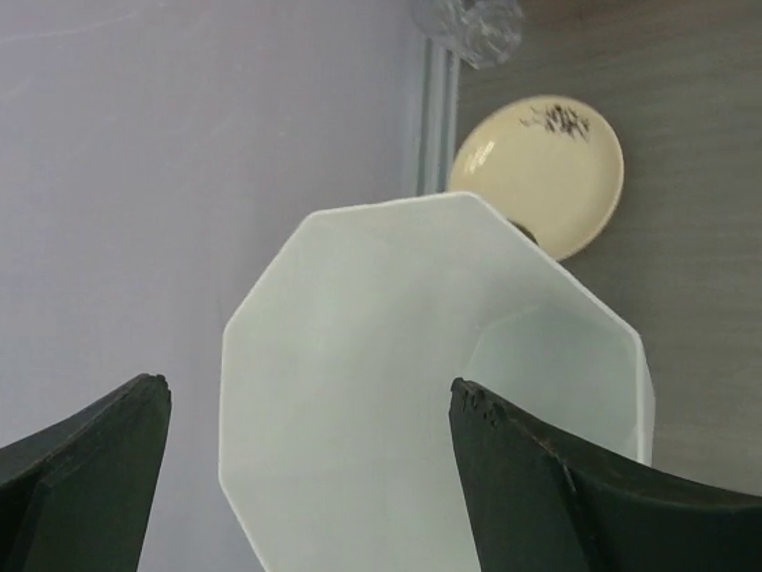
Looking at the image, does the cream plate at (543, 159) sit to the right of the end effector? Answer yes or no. yes
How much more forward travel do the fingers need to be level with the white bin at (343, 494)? around 5.6 cm
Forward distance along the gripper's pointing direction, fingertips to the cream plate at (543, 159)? around 33.6 cm
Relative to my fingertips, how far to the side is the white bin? right: 1.8 cm
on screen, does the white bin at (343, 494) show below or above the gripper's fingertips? below
